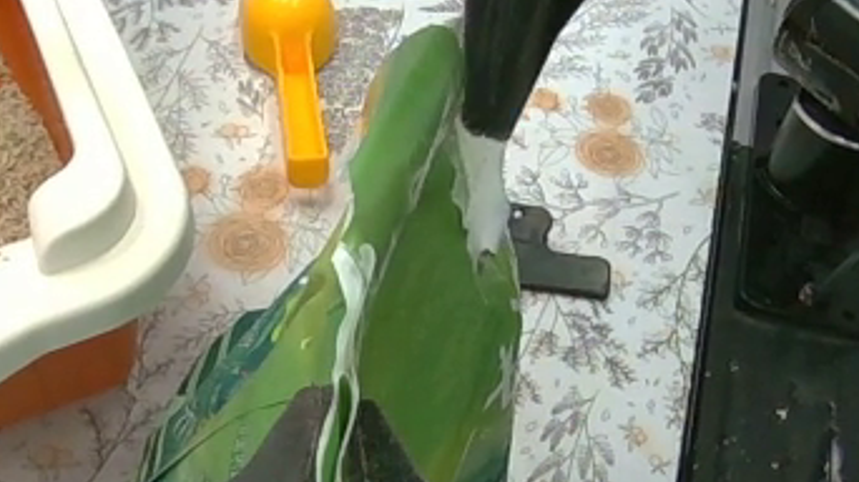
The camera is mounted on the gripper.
The gripper needs to line up with the green bag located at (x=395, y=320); what side-to-side move does that take, in millimetres?
right 10 mm

What's the range from the camera to the green bag?
[A] 380 mm
[B] 194 mm
B

